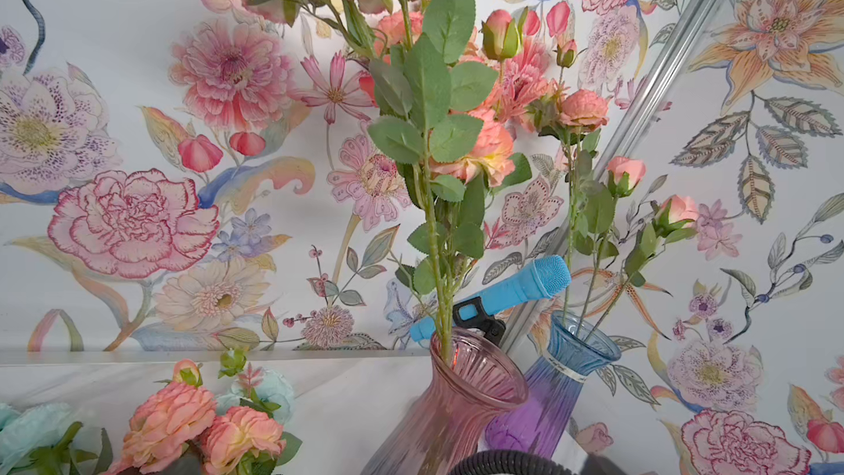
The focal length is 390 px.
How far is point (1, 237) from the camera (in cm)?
38.6
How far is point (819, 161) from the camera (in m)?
0.567
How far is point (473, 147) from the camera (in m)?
0.276
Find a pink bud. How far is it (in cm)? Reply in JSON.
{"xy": [202, 154], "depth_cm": 43.7}
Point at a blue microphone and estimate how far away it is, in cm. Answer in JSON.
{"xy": [543, 279], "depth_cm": 47.5}
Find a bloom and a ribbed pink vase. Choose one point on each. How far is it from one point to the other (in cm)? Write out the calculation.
Bloom: pixel (132, 223), depth ≈ 43.7 cm
Ribbed pink vase: pixel (476, 391), depth ≈ 31.9 cm
Difference in the image plane ≈ 38.5 cm
Depth difference = 43.7 - 31.9 = 11.8 cm
Straight-line distance = sqrt(difference in the image plane^2 + depth difference^2) = sqrt(38.5^2 + 11.8^2) = 40.3 cm
